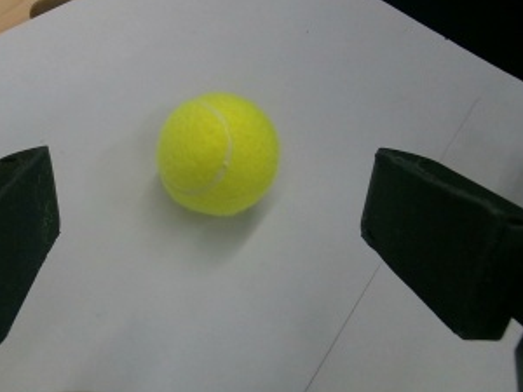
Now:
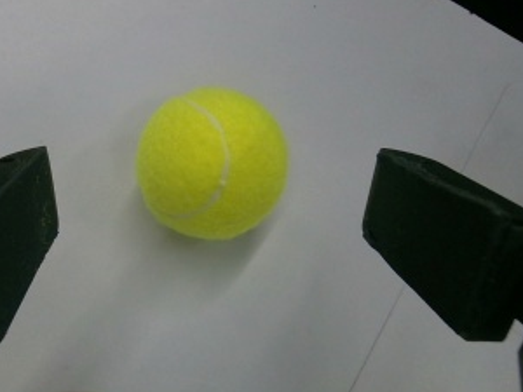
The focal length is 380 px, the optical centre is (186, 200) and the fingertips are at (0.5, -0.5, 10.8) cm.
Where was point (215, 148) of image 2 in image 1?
[220, 136]
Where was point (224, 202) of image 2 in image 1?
[227, 180]
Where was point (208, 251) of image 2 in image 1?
[212, 227]
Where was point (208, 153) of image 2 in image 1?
[215, 140]
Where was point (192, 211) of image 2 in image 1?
[202, 187]
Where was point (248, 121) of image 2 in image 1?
[246, 116]
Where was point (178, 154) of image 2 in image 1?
[192, 141]
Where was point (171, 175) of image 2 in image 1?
[186, 157]
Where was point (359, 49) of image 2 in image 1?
[346, 68]
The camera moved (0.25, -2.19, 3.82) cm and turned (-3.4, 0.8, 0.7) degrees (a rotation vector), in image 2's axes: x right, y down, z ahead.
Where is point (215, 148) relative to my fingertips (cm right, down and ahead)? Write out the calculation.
Same point in image 1: (220, 136)
Lens distortion: small
Without the rotation = (220, 136) rotated by (3.4, -0.8, -0.7) degrees = (214, 112)
Parallax in y = 112 - 148 = -36 px
Pixels from centre = 112 - 200 = -88 px
Depth = (focal length * move down - pixels from centre * move ahead) / parallax = (380 * (-2.19) - (-88) * 3.82) / (-36) = (-832.2 - (-336.16)) / (-36) = -496.04 / (-36) = 13.8 cm
Right of the camera = (x - centre x) * depth / focal length = (215 - 186) * 13.8 / 380 = 1.1 cm
Down from the camera = (y - centre y) * depth / focal length = (148 - 200) * 13.8 / 380 = -1.9 cm
From the fingertips = (right, down, depth) - fingertips = (1.1, -1.9, 13.8) - (0.5, -0.5, 10.8) = (0.6, -1.4, 3.0) cm
Would closing now pinch that exact spot? no
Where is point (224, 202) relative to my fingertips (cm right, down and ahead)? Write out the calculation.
Same point in image 1: (227, 180)
Lens distortion: small
Without the rotation = (227, 180) rotated by (3.4, -0.8, -0.7) degrees = (221, 157)
Parallax in y = 157 - 202 = -45 px
Pixels from centre = 157 - 200 = -43 px
Depth = (focal length * move down - pixels from centre * move ahead) / parallax = (380 * (-2.19) - (-43) * 3.82) / (-45) = (-832.2 - (-164.26)) / (-45) = -667.94 / (-45) = 14.8 cm
Right of the camera = (x - centre x) * depth / focal length = (224 - 186) * 14.8 / 380 = 1.5 cm
Down from the camera = (y - centre y) * depth / focal length = (202 - 200) * 14.8 / 380 = 0.1 cm
From the fingertips = (right, down, depth) - fingertips = (1.5, 0.1, 14.8) - (0.5, -0.5, 10.8) = (1.0, 0.6, 4.0) cm
Would closing now pinch that exact spot? no
